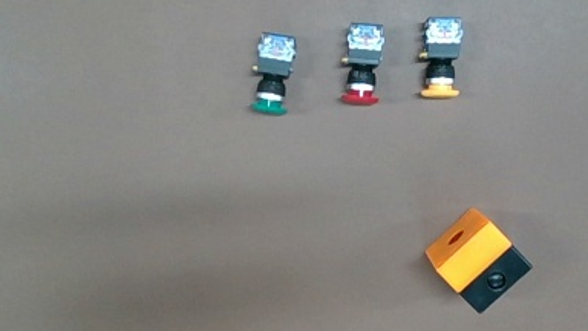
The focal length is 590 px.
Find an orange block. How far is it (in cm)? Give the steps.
Position in the image: (473, 241)
Opposite edges: (440, 275), (493, 224)
Size in the image = sqrt((493 - 440)**2 + (275 - 224)**2) = 74 px
Real size ~ 7.1 cm
Depth = focal length * real size / size in the image = 590 * 7.1 / 74 = 56.6 cm
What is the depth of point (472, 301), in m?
0.587
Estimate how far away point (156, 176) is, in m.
0.645
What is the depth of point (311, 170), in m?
0.644
